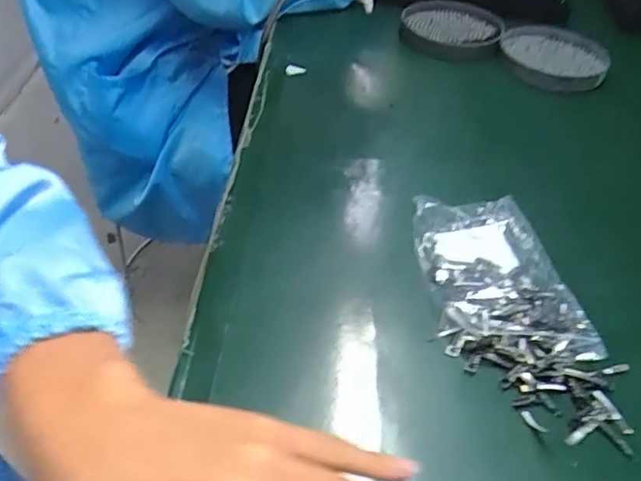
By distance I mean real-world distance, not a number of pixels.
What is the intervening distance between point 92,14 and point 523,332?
69.4cm

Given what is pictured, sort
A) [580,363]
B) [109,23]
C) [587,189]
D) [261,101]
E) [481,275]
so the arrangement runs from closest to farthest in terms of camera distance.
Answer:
[580,363], [481,275], [587,189], [261,101], [109,23]

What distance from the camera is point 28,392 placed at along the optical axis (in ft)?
0.839

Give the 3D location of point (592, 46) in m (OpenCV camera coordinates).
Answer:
(0.305, -0.217, 0.649)

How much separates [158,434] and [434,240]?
0.777 feet

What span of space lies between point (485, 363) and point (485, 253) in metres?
0.088

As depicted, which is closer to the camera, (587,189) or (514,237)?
(514,237)

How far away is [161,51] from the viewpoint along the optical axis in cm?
78.1

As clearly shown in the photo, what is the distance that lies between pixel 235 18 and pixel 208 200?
279mm

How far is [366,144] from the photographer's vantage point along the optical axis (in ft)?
2.317

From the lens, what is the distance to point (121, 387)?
0.257 meters

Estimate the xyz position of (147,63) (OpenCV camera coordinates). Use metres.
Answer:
(-0.224, -0.231, 0.775)

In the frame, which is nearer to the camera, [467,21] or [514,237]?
[514,237]

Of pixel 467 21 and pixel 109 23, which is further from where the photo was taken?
pixel 109 23

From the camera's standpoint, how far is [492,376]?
13.36 inches

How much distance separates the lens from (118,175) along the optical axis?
86.5 centimetres

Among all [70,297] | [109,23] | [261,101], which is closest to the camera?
[70,297]

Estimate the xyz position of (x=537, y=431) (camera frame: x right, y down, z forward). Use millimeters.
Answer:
(115, 101, 315)

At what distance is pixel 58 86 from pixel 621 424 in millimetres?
768

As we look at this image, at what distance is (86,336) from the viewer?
278mm

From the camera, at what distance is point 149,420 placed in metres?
0.243

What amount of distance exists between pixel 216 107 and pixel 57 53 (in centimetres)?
21.6

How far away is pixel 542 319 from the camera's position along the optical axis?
0.354m
